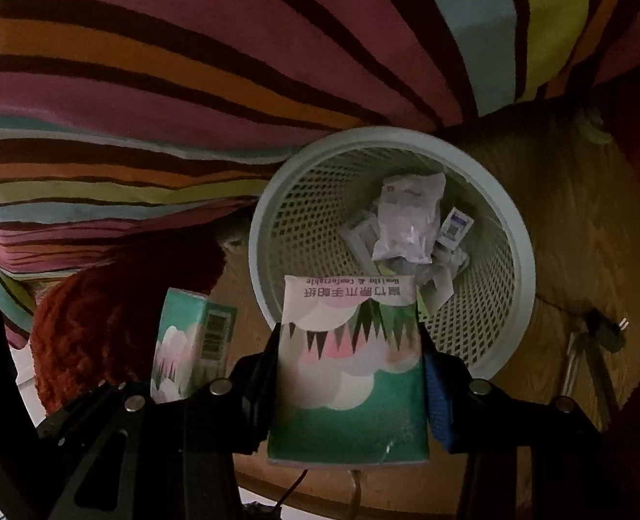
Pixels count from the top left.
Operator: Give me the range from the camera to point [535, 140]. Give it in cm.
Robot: roughly 31.9cm
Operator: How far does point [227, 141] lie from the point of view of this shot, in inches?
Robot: roughly 6.5in
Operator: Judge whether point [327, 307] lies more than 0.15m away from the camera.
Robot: no
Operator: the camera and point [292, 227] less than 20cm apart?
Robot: no
